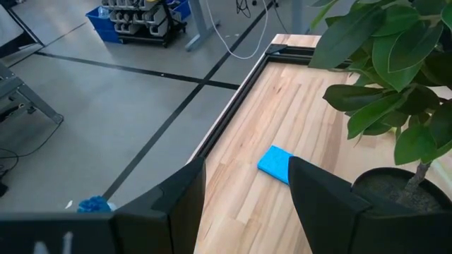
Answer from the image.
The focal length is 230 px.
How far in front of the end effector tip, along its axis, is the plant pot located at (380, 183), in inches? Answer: Roughly 7.9 inches ahead of the tips.
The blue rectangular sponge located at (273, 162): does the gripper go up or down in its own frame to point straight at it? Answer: It's down in the gripper's frame.
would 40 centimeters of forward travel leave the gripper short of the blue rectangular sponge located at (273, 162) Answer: no
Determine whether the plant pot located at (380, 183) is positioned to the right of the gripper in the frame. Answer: yes
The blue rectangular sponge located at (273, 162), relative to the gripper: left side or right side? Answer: My answer: right.
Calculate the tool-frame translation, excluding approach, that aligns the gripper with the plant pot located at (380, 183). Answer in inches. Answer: It's 8.7 inches to the right and 5.5 inches down.
